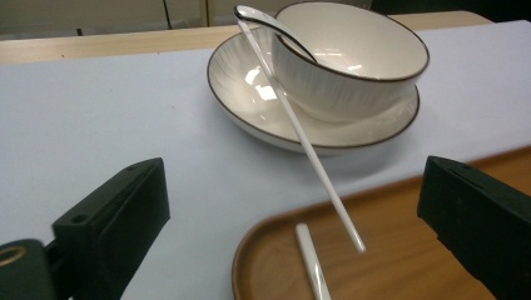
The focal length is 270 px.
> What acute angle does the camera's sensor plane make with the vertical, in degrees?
48
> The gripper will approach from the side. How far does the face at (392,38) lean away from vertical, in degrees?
36
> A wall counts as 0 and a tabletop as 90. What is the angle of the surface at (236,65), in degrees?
50
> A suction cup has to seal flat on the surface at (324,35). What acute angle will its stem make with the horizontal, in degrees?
29
